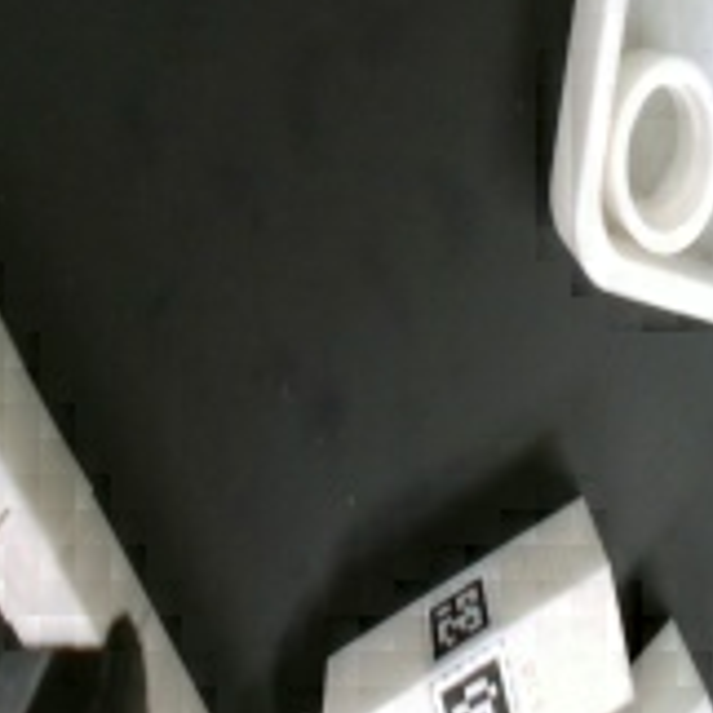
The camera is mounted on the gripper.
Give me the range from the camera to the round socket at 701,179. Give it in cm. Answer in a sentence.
The round socket at 701,179 lies at roughly 20.8 centimetres from the camera.
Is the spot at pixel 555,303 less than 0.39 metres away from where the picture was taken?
Yes.
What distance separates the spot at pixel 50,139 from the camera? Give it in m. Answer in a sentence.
The distance from the camera to the spot at pixel 50,139 is 0.237 metres.
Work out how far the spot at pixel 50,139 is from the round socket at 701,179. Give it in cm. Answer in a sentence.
The straight-line distance between the spot at pixel 50,139 and the round socket at 701,179 is 20.8 centimetres.
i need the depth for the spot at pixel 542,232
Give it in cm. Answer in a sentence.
The spot at pixel 542,232 is at a depth of 23.7 centimetres.
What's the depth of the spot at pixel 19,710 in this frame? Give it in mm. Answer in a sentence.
Looking through the camera, the spot at pixel 19,710 is about 76 millimetres away.
